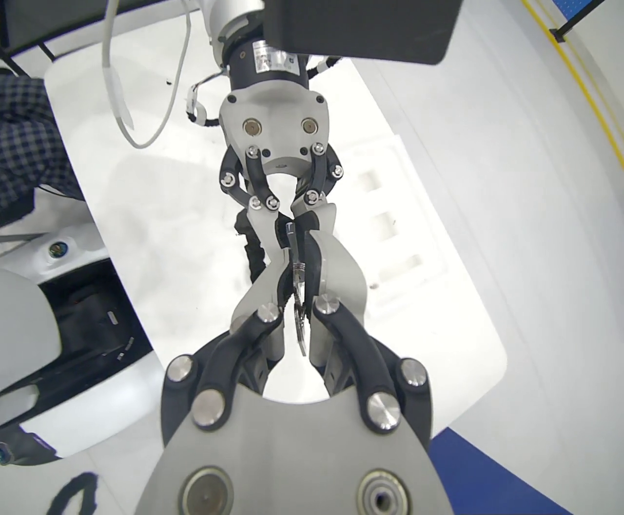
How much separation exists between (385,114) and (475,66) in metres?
0.839

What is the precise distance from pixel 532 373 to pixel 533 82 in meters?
1.948

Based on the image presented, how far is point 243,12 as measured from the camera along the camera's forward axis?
0.136 metres

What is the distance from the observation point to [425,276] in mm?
443

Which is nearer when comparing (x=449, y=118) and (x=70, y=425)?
(x=70, y=425)

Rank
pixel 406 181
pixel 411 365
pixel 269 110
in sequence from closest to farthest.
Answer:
pixel 411 365
pixel 269 110
pixel 406 181

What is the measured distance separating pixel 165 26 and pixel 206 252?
0.479 meters

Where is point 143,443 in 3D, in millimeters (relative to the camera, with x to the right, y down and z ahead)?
(-631, 768, 855)

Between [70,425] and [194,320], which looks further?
[70,425]

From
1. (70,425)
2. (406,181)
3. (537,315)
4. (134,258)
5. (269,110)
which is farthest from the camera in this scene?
(537,315)

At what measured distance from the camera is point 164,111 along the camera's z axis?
42.5 cm

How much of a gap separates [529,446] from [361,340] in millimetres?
1897

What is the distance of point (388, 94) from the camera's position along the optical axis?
1231 mm

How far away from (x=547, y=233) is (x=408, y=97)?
46.36 inches

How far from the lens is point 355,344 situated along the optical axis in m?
0.072

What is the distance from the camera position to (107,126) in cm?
40.5

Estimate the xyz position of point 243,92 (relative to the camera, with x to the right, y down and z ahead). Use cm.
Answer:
(-4.0, -10.3, 15.0)

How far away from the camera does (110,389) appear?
56.9 centimetres

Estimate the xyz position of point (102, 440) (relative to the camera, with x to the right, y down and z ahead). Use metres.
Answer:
(-0.542, 0.518, 0.572)

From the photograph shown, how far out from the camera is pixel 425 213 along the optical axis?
462 mm

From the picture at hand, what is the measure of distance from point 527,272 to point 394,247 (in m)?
1.363

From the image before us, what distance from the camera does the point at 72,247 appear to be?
0.585 m

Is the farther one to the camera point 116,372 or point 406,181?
point 116,372
